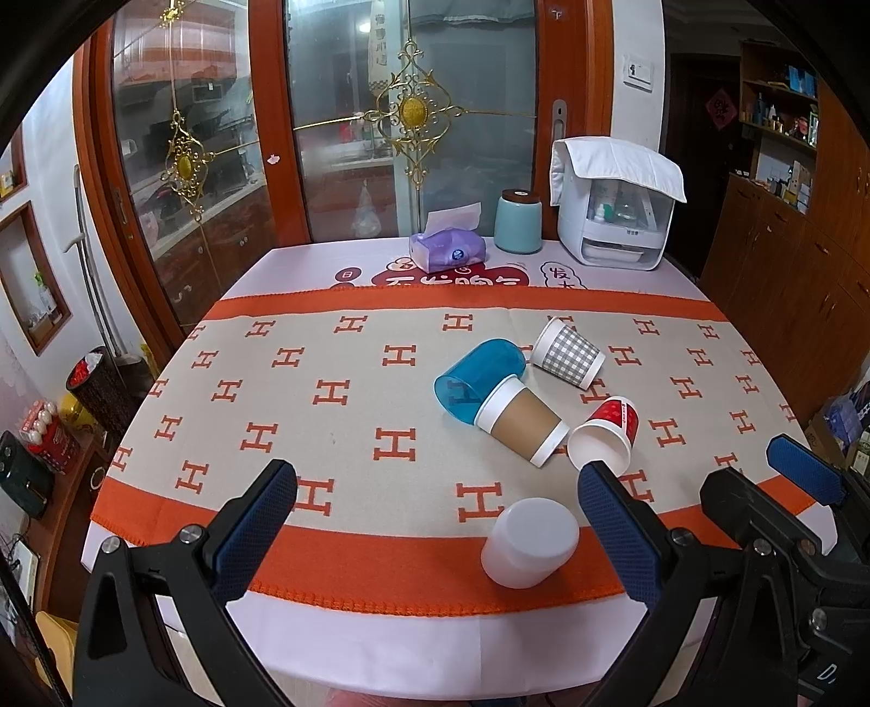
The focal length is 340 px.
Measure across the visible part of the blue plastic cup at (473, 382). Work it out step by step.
True size: about 11.5 cm
Opposite edges: (446, 410), (513, 343)
Apparent size = sqrt((513 - 446)^2 + (410 - 343)^2) = 95 px
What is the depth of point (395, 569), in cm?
26.4
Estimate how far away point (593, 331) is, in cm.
50.8
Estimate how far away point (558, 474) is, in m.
0.330
